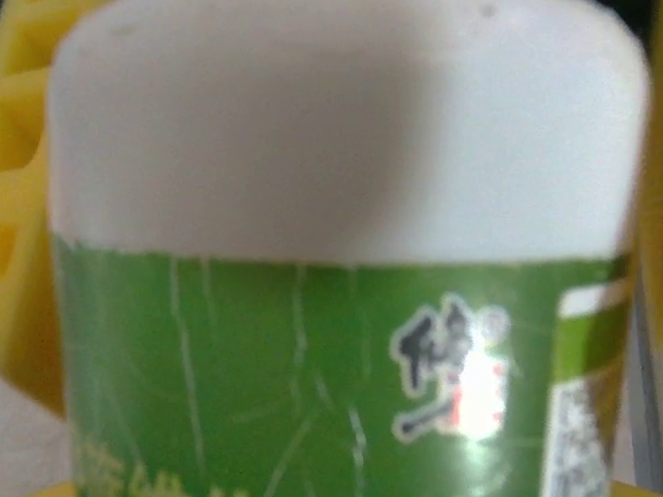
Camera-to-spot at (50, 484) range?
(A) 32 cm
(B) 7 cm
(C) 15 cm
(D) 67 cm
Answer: A
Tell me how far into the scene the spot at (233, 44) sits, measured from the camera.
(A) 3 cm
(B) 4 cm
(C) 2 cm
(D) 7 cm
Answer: B
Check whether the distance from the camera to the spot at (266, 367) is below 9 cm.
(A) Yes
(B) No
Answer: A
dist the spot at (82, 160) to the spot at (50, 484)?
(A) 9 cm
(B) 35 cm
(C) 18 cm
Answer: B
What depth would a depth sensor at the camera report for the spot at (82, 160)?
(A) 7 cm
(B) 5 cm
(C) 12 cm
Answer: B
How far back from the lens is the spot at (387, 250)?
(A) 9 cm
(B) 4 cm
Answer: B
